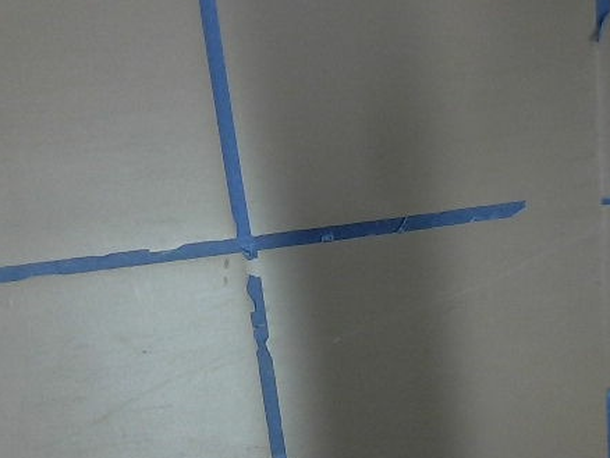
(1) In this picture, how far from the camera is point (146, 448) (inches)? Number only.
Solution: 17.7
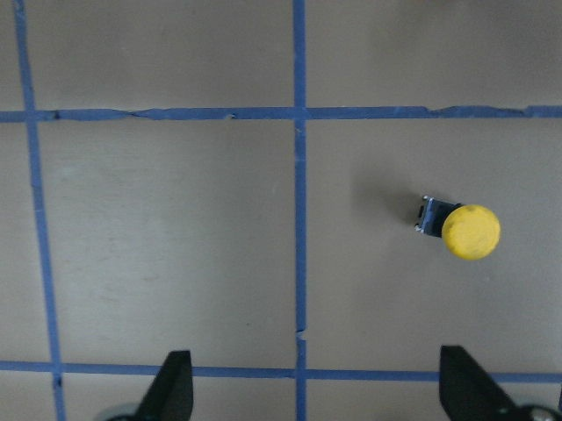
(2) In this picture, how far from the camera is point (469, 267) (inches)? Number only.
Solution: 14.2
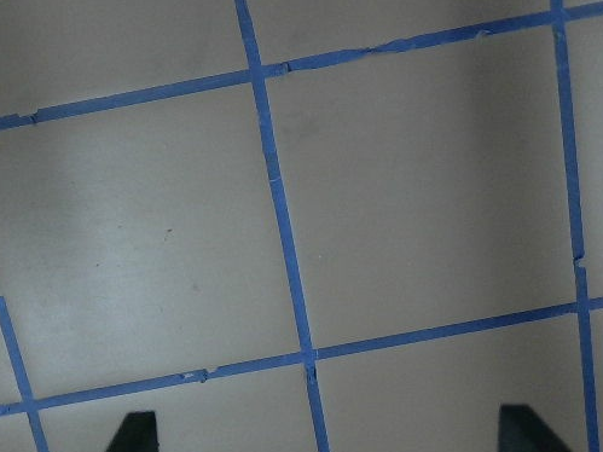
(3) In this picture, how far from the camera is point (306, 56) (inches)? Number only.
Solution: 17.3
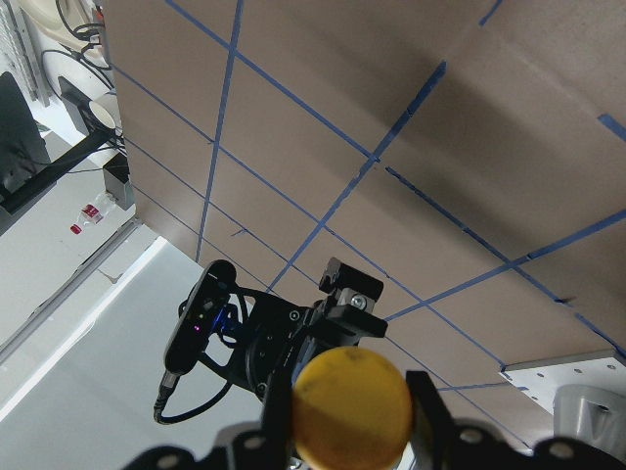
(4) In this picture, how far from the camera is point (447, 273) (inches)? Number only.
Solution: 28.7
